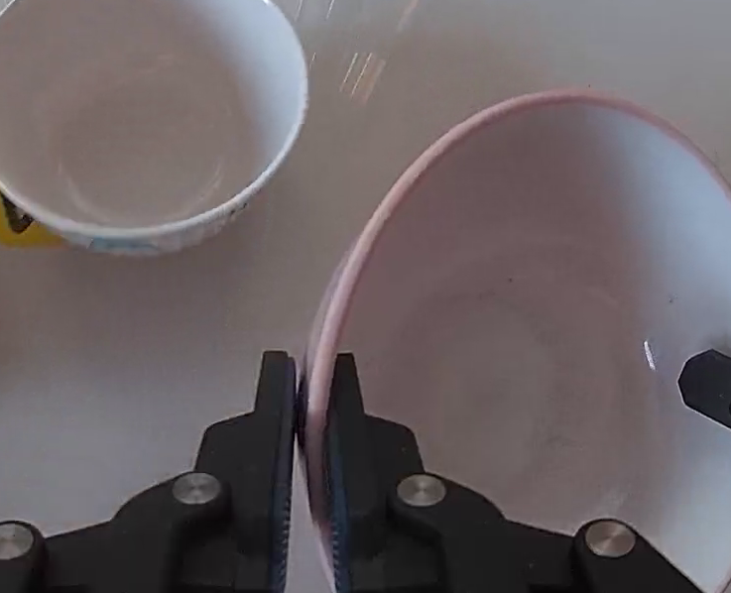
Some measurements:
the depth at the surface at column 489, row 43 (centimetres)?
The z-distance from the camera to the surface at column 489, row 43 is 30 centimeters.

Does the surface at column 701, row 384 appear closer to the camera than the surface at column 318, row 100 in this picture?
yes

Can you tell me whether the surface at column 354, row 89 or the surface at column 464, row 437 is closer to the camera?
Weighing the surface at column 354, row 89 against the surface at column 464, row 437 for camera distance, the nearer is the surface at column 464, row 437.

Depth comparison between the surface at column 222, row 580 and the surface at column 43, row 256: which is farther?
In this photo, of the surface at column 222, row 580 and the surface at column 43, row 256, the more distant one is the surface at column 43, row 256.

